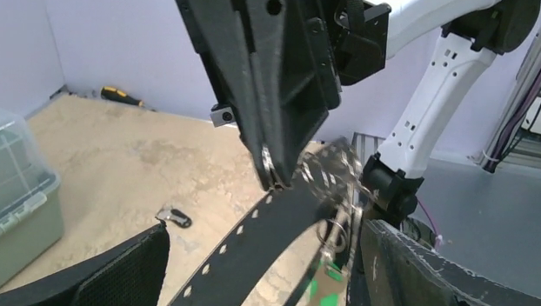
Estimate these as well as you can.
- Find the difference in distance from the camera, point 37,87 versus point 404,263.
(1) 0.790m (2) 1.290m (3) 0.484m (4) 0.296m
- (1)
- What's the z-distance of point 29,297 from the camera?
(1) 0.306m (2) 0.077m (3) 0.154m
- (2)
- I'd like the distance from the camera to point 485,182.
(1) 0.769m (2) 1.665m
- (1)
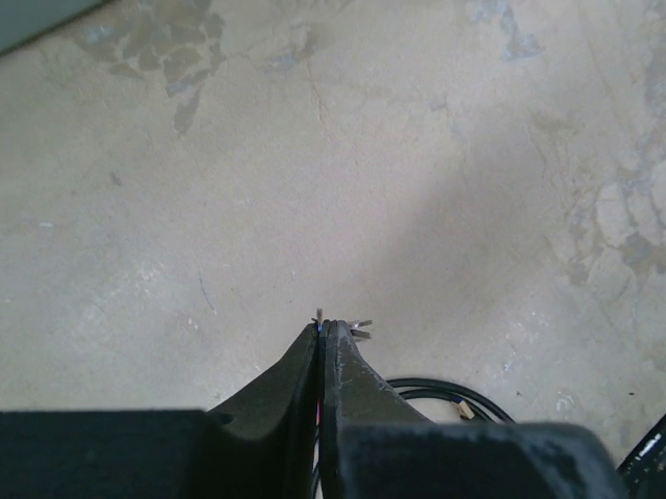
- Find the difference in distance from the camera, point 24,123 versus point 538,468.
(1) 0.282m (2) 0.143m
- (1)
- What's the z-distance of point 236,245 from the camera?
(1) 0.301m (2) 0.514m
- (1)
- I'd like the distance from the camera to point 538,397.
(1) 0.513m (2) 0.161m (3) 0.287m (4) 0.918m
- (3)
